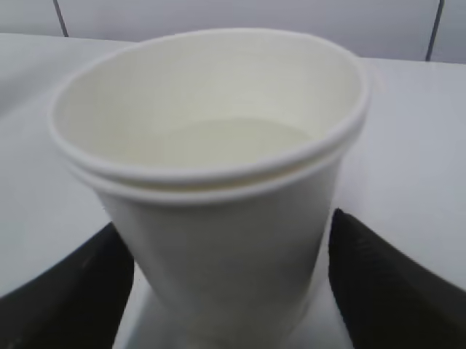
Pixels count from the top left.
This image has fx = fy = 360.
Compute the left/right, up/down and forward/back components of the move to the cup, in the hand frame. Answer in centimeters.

left: 1.9, up: 3.2, forward: 2.1

